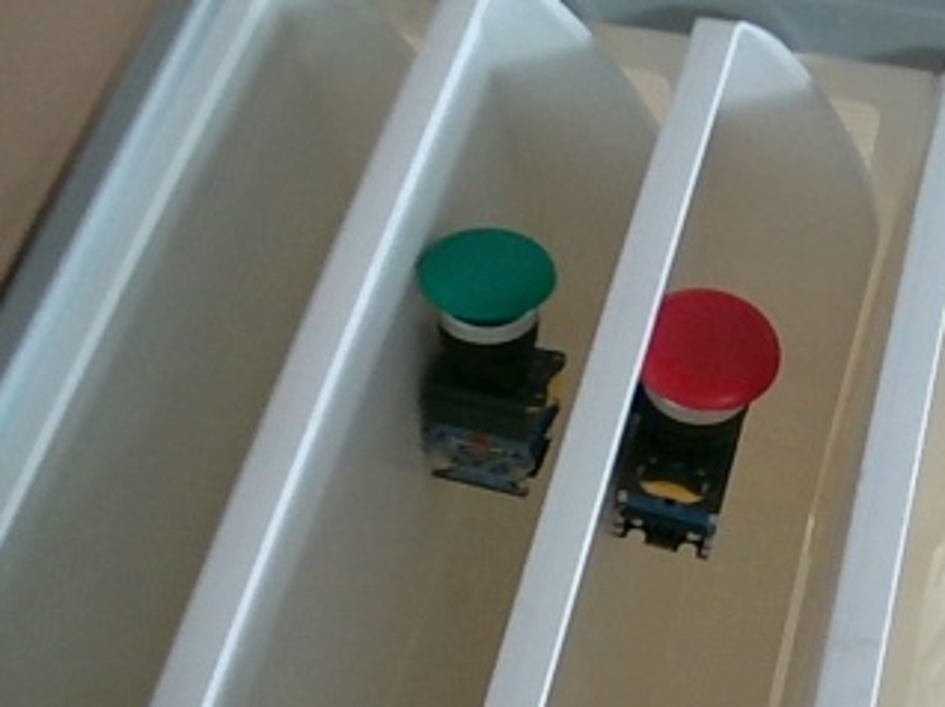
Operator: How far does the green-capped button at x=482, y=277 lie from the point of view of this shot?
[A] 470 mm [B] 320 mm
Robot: B
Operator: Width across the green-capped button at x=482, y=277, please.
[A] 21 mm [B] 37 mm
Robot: B
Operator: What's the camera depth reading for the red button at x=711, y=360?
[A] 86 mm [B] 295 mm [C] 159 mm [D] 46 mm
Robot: B
